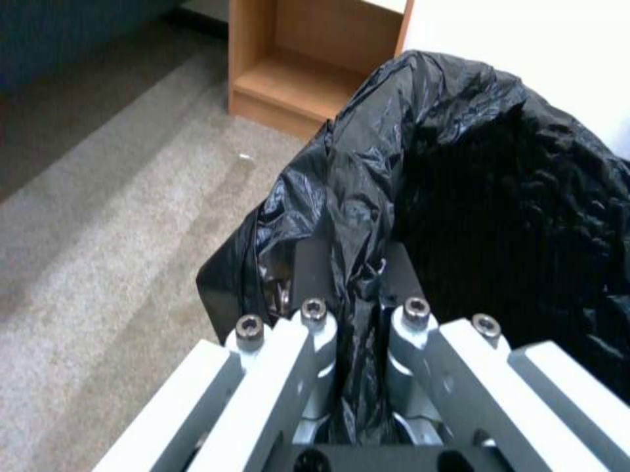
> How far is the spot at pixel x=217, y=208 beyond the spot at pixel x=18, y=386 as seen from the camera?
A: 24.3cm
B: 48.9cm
A: 24.3cm
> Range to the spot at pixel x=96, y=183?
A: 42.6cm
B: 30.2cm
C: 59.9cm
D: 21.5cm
C: 59.9cm
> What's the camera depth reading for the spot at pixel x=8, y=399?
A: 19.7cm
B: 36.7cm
B: 36.7cm
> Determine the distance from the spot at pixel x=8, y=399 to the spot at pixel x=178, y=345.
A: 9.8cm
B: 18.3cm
B: 18.3cm
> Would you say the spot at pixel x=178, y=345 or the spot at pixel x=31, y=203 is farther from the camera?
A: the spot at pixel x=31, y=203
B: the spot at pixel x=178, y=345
A: the spot at pixel x=31, y=203
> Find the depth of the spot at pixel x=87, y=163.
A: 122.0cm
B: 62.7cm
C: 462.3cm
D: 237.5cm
B: 62.7cm
